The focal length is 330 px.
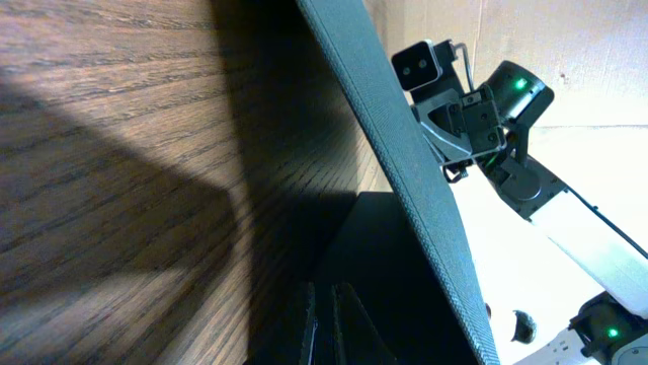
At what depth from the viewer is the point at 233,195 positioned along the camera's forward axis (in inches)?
3.96

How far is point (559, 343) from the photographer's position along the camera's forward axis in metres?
0.449

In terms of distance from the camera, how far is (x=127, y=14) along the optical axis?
62 millimetres

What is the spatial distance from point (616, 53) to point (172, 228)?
97.6 centimetres

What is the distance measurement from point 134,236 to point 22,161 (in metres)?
0.024

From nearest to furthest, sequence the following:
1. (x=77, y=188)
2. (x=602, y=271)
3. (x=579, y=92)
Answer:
1. (x=77, y=188)
2. (x=602, y=271)
3. (x=579, y=92)

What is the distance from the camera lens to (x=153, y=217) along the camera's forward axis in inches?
2.77

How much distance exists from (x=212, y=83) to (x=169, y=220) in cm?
3.8

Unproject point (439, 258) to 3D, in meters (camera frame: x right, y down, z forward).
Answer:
(0.034, 0.023, 0.099)

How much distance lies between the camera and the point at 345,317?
70 millimetres

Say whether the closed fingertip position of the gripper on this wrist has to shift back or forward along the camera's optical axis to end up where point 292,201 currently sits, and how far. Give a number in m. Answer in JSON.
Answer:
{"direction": "forward", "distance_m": 0.052}

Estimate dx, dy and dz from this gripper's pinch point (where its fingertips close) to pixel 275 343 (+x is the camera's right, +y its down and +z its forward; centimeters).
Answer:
(-0.8, -0.4, -3.5)

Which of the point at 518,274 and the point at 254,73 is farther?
the point at 518,274

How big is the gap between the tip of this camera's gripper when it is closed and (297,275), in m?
0.063

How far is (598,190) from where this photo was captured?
0.836 metres

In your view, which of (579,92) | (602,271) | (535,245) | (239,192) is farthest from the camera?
(535,245)

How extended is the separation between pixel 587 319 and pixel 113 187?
1.801 ft

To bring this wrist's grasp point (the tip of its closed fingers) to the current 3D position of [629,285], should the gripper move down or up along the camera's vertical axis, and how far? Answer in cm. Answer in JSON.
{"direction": "down", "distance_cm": 8.3}

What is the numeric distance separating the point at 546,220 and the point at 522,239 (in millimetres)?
661

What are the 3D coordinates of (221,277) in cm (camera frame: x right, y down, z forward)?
(-3.1, 2.7, 9.6)

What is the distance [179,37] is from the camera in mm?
75

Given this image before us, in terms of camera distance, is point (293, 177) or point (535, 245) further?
point (535, 245)

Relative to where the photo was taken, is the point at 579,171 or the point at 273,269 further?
the point at 579,171

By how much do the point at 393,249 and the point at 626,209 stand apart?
3.199 ft

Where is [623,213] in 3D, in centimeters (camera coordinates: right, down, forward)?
(76.9, 7.8, 84.2)

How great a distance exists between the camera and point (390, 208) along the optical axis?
0.859 feet

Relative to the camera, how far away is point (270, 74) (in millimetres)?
121
